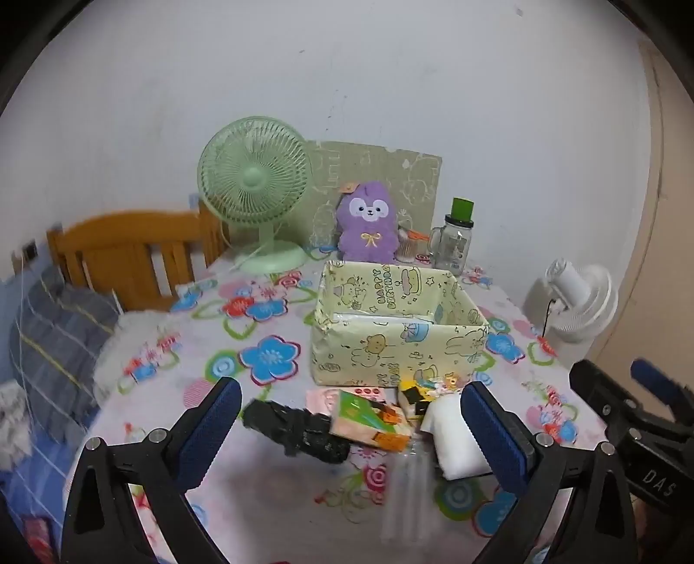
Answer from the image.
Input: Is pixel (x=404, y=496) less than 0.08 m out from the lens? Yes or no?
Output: no
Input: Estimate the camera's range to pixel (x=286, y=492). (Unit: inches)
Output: Relative to the camera, pixel (x=286, y=492) sits at a depth of 7.5 in.
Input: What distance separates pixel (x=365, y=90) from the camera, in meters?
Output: Pixel (x=365, y=90) is at a depth of 0.500 m.
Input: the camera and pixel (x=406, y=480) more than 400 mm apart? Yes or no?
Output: no
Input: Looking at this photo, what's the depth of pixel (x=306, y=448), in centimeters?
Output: The camera sees pixel (x=306, y=448) at a depth of 21.7 cm.
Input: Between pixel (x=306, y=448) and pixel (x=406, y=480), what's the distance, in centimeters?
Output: The distance of pixel (x=306, y=448) from pixel (x=406, y=480) is about 10.1 cm.
